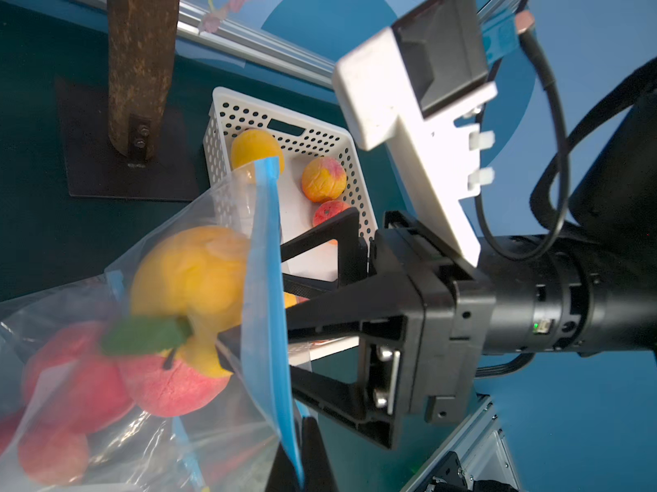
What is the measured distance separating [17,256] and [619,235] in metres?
0.427

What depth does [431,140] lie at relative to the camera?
0.343 feet

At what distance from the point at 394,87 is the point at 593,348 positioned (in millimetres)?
136

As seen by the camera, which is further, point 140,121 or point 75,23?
point 75,23

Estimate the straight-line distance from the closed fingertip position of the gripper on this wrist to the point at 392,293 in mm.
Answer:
56

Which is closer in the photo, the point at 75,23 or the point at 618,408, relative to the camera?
the point at 75,23

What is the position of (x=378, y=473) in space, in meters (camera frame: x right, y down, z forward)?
(0.074, 0.324, 0.407)

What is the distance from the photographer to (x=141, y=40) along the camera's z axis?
203 mm

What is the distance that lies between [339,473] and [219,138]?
444 millimetres

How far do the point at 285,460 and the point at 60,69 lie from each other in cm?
45.2

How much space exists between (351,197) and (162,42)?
0.330 meters

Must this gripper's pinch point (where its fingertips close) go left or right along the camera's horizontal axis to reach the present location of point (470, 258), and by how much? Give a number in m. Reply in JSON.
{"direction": "right", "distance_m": 0.068}

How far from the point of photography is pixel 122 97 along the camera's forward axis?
9.40 inches

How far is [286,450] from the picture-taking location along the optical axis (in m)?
0.069

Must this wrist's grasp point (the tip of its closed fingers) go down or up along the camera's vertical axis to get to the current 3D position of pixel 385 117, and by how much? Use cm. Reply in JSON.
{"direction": "up", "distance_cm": 9.9}

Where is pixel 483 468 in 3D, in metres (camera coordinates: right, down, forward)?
(0.316, 0.428, 0.573)

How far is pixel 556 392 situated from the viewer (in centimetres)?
56.9

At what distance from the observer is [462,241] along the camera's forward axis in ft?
0.386

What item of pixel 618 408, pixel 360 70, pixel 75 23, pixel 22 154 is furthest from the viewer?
pixel 618 408

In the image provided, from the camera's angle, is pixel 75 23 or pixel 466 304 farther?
pixel 75 23

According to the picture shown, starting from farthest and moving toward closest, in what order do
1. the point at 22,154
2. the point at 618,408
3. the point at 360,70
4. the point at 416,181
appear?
the point at 618,408 → the point at 22,154 → the point at 416,181 → the point at 360,70

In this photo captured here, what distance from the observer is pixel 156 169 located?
33.2cm

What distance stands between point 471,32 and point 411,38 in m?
0.018

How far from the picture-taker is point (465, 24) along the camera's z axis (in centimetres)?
9.7

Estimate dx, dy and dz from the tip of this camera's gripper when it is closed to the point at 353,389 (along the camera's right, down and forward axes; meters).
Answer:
(0.021, 0.004, 0.032)

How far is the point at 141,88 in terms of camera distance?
0.234m

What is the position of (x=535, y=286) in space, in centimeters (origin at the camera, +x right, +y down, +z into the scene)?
(8.9, 1.7, 13.0)
